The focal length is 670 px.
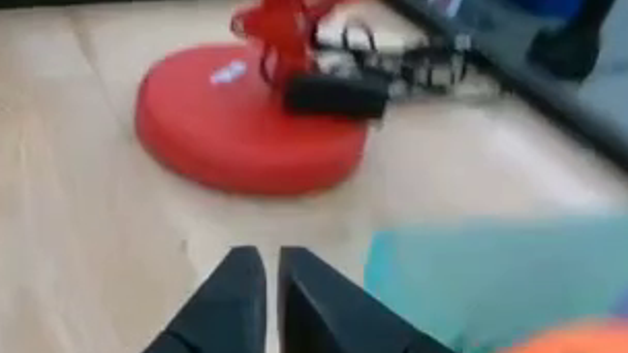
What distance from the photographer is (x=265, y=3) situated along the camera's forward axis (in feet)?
1.30

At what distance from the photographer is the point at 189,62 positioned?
0.43 m

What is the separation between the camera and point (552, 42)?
110.28 inches

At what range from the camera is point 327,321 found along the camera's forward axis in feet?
0.26

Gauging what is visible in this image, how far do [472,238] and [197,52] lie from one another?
0.784ft

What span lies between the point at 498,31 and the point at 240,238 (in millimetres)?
2672

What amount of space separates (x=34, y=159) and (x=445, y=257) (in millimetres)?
231

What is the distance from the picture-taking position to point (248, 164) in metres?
0.37

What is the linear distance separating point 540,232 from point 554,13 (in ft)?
9.93

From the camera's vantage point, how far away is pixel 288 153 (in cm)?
37.7

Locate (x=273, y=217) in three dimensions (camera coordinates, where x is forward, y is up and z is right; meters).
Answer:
(0.370, -0.022, -0.023)

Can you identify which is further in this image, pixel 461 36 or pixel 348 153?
pixel 461 36

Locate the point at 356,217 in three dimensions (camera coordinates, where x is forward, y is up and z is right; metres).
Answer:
(0.385, -0.023, 0.022)

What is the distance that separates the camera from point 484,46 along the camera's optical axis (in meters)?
0.57

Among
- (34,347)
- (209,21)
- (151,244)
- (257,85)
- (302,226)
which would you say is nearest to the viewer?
(34,347)

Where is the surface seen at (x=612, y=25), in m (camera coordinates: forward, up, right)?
(3.109, 0.655, 1.266)

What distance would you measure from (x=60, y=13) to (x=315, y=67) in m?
0.24

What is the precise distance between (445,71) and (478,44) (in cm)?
4.6

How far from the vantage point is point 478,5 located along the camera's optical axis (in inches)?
120.43

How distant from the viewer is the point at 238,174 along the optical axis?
370mm

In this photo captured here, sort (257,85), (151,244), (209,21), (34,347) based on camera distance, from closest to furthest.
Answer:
(34,347)
(151,244)
(257,85)
(209,21)

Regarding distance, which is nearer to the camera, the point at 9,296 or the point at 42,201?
the point at 9,296

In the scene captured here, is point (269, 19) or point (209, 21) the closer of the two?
point (269, 19)
